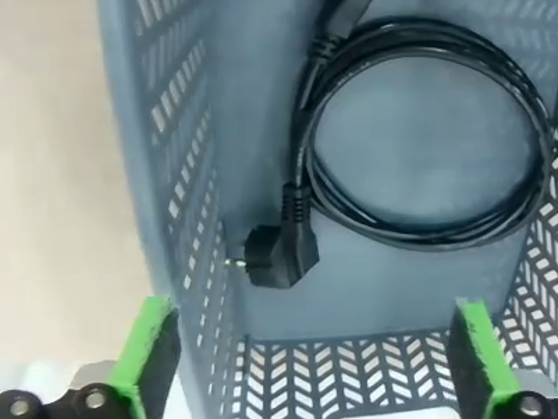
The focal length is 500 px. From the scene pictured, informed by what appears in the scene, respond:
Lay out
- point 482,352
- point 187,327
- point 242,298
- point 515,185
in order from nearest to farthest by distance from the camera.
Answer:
point 482,352, point 187,327, point 515,185, point 242,298

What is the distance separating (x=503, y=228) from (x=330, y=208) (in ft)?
0.362

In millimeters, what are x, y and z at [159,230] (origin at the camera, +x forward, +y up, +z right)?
(162, -7, -39)

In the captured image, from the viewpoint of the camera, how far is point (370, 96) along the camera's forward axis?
262 millimetres

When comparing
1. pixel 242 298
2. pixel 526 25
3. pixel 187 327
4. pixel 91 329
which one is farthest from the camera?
pixel 91 329

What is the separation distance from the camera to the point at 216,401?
244mm

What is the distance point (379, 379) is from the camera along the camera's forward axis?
0.332m

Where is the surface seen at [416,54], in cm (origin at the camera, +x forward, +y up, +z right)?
(23.6, 7.7, 6.8)

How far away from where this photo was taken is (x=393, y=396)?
1.051ft

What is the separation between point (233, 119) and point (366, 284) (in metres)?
0.147

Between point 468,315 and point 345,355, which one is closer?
point 468,315

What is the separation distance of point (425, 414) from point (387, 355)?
2.21 inches

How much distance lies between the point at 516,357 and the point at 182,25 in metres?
0.307

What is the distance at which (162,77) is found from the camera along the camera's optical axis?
6.33 inches

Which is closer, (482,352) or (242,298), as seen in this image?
(482,352)

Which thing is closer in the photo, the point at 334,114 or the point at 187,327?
the point at 187,327

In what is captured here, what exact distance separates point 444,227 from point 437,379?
0.355 feet

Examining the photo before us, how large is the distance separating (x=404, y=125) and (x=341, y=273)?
0.109 m

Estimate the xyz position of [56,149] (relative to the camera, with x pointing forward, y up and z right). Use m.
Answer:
(0.282, 0.034, -0.134)

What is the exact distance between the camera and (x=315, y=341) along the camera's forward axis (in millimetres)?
363

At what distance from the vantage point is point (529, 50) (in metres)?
0.246

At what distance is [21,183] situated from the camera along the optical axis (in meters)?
0.294

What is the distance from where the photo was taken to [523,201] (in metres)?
0.286
